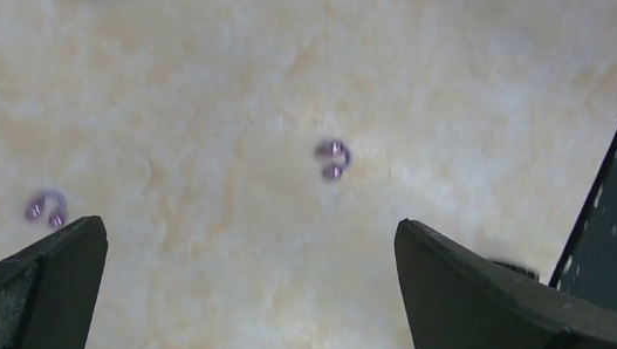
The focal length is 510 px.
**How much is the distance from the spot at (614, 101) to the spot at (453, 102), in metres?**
0.143 m

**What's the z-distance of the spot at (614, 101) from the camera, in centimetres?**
45.8 cm

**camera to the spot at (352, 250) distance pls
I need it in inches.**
15.4 in

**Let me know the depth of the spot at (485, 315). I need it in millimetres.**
96 mm

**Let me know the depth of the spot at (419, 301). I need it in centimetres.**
13.1 cm

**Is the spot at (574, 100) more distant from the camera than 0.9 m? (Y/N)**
N

